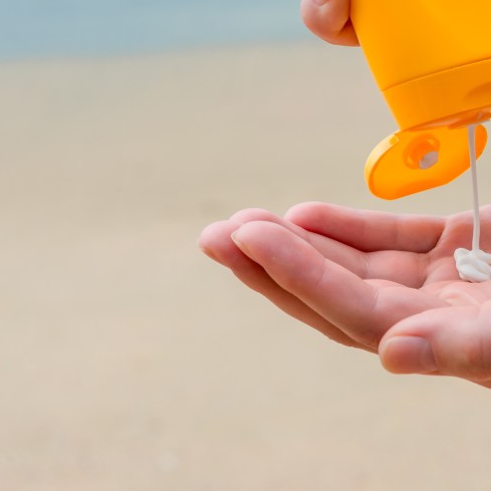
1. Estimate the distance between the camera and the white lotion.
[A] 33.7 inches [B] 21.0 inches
[B] 21.0 inches
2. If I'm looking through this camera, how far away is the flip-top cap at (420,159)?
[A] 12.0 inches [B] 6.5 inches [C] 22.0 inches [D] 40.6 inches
[C] 22.0 inches
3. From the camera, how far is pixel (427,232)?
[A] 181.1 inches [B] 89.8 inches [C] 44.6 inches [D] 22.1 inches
[D] 22.1 inches
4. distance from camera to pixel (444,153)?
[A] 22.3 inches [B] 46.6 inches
[A] 22.3 inches
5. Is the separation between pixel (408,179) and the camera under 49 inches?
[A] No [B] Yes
[B] Yes
